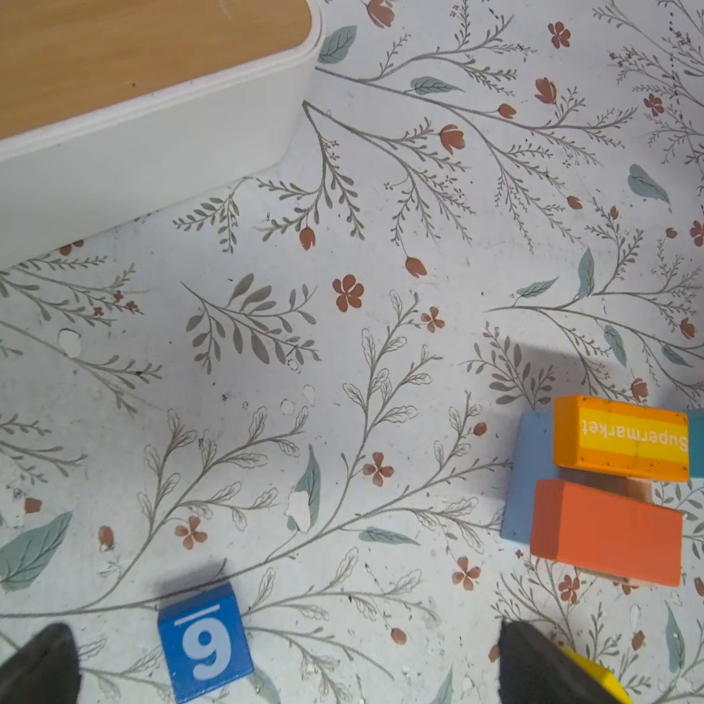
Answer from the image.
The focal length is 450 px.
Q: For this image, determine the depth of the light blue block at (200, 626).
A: ~16.7 centimetres.
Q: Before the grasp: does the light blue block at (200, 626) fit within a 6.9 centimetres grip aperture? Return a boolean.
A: True
